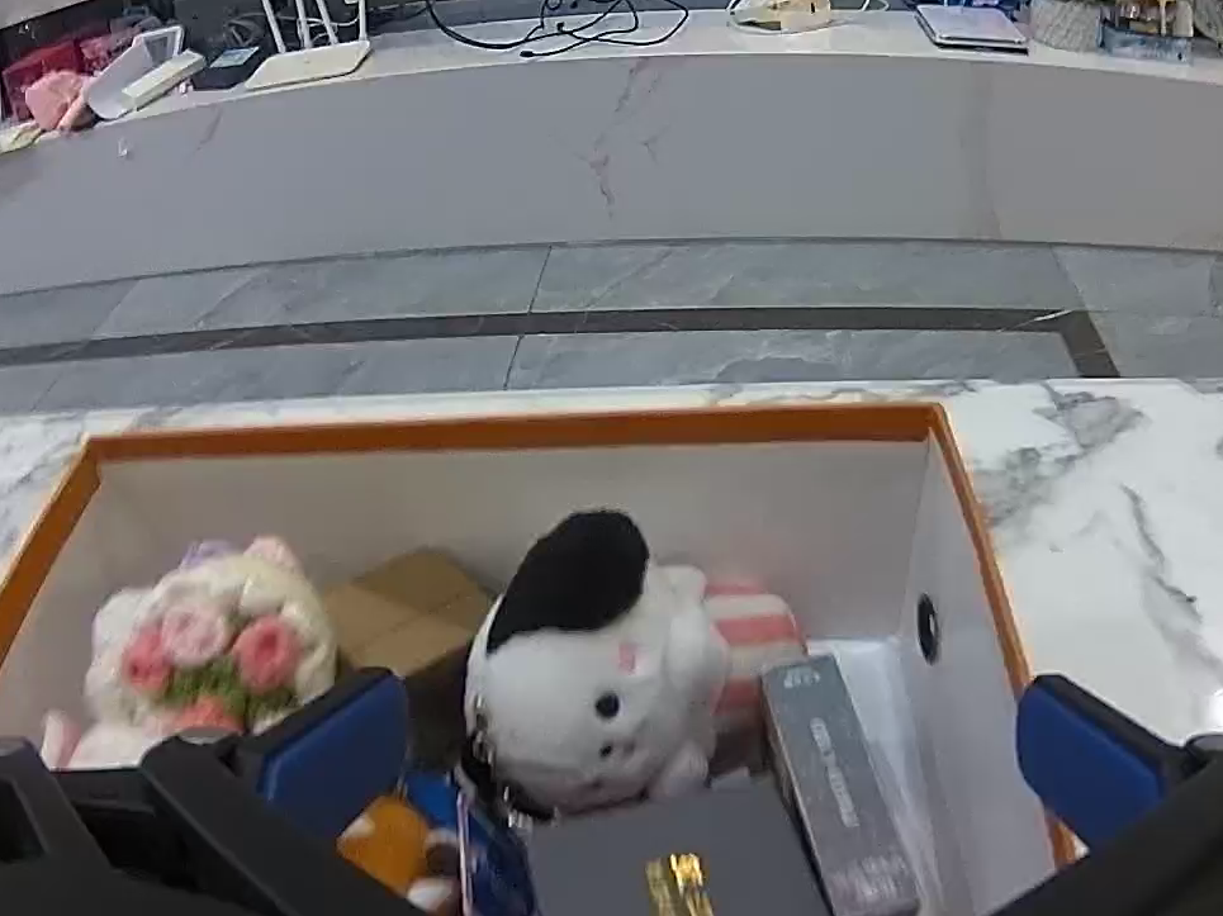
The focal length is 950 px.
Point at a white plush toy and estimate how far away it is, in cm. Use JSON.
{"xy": [606, 673], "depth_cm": 26.9}
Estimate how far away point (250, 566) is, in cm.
23.8
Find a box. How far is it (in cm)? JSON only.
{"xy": [845, 507], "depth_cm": 31.4}
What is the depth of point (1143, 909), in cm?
6.2
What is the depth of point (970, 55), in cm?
127.3
